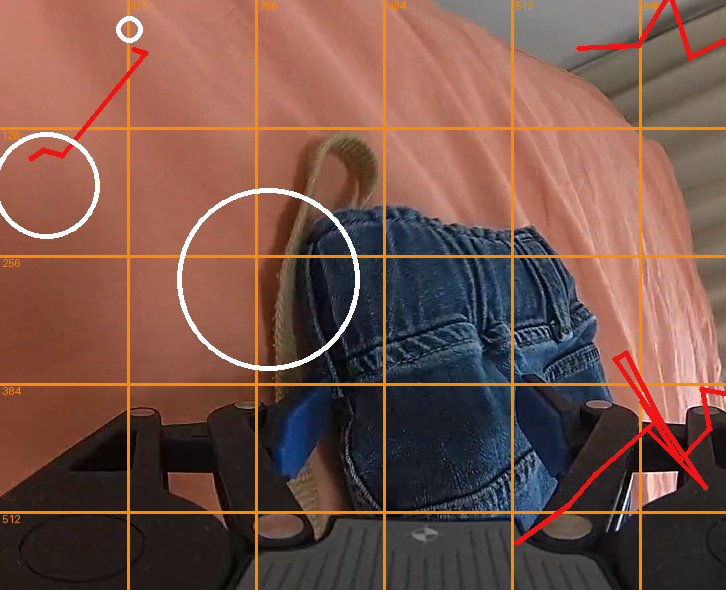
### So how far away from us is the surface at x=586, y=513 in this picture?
6.2 centimeters

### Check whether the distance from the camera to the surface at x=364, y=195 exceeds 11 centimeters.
yes

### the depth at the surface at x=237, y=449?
8.6 centimeters

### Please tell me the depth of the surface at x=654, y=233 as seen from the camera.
65.6 centimeters

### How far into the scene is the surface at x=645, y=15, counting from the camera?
124.7 centimeters

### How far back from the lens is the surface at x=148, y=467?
7.9 centimeters

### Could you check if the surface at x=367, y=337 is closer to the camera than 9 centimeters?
no

